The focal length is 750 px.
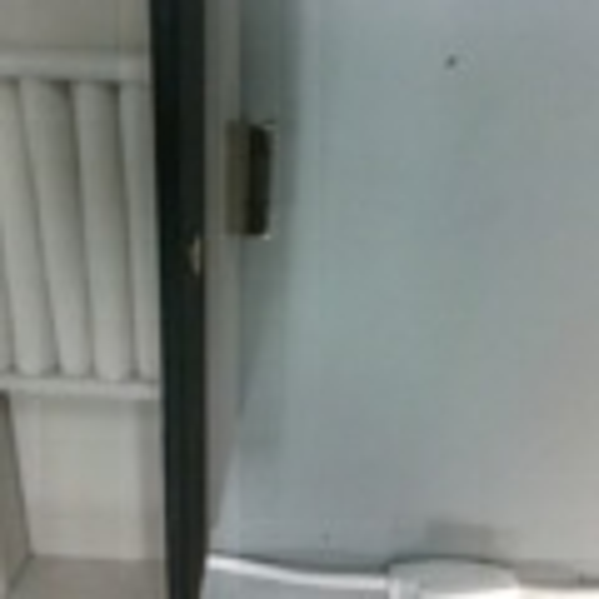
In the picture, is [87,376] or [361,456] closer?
[87,376]

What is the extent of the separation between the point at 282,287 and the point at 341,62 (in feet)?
0.283

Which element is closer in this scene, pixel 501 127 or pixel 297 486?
pixel 501 127

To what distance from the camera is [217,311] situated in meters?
0.237

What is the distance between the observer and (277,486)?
337 millimetres

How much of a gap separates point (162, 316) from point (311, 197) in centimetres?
11.6

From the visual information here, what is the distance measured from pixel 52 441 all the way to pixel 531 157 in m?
0.188

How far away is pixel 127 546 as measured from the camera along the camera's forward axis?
0.821 feet

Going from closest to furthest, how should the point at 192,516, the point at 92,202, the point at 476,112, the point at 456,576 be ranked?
1. the point at 92,202
2. the point at 192,516
3. the point at 476,112
4. the point at 456,576

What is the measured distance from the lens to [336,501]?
13.38 inches

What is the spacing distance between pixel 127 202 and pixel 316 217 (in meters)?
0.110

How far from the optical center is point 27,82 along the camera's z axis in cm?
17.1

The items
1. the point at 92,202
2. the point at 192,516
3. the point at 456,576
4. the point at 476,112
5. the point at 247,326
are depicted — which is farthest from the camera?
the point at 456,576

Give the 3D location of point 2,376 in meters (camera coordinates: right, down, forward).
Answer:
(-0.085, 0.014, 0.202)

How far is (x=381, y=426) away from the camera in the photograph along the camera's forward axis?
1.059ft

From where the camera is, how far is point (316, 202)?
0.281 meters

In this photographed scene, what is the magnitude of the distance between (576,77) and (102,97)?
6.47 inches

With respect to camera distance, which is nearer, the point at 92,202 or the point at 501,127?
the point at 92,202

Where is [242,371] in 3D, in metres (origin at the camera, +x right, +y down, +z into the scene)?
(-0.034, 0.020, 0.313)

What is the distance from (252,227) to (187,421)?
76 millimetres

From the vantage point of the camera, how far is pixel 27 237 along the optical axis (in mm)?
188

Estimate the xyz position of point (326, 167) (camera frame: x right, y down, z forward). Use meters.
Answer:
(0.001, -0.057, 0.275)

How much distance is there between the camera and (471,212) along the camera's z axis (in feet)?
0.922
